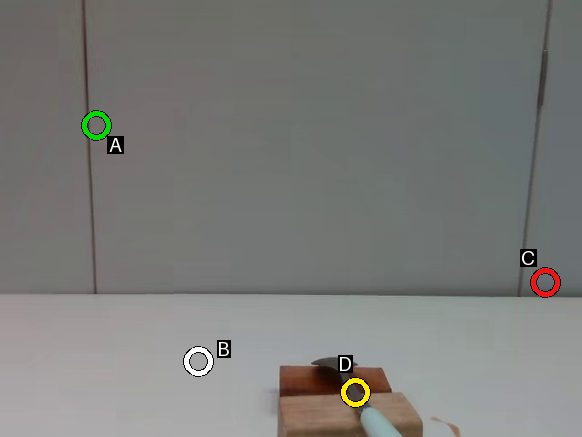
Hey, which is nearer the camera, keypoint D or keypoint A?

keypoint D

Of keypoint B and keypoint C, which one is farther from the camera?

keypoint C

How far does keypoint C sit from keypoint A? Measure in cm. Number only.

43.5

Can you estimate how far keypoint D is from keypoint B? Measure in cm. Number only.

14.9

